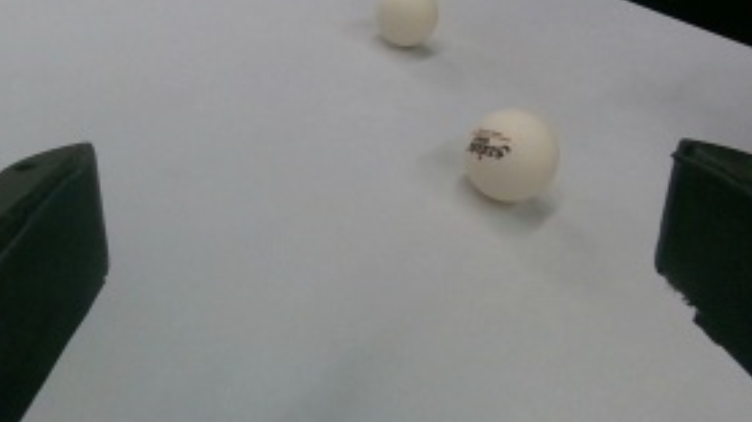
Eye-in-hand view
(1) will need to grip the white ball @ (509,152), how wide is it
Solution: About 37 millimetres
